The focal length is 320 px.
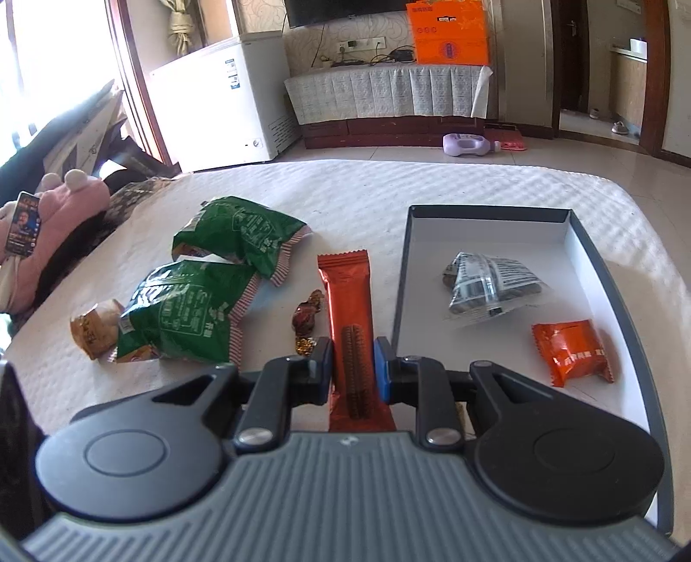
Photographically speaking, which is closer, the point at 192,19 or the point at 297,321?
the point at 297,321

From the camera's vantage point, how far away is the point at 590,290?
0.229 meters

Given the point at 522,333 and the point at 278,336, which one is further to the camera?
the point at 278,336

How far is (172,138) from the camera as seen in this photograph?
83.53 inches

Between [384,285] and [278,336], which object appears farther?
[384,285]

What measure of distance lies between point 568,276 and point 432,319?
0.484ft

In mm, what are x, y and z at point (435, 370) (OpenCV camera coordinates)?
(25, 30, 90)

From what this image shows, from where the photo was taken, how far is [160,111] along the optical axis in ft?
6.493

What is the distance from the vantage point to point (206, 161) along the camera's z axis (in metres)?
2.185

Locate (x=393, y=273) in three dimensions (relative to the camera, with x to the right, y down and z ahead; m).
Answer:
(0.041, 0.005, 0.309)

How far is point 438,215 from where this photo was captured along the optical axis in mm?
312

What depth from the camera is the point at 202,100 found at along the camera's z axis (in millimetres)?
1821

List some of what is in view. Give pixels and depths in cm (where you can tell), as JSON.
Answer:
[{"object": "silver packet", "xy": [492, 289], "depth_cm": 21.7}, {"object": "grey box", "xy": [475, 346], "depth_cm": 22.5}, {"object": "long orange-red snack bar", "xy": [347, 302], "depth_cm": 16.1}, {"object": "small tan packet", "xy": [95, 328], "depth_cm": 26.3}, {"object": "pink plush toy", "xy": [56, 202]}, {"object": "orange packet", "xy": [572, 352], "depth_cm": 17.6}]

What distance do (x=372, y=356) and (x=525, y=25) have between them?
232.8 cm

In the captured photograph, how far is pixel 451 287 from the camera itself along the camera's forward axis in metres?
0.273

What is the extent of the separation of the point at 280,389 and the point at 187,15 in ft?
10.264

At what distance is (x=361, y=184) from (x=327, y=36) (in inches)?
84.01

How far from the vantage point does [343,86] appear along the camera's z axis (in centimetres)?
174.3
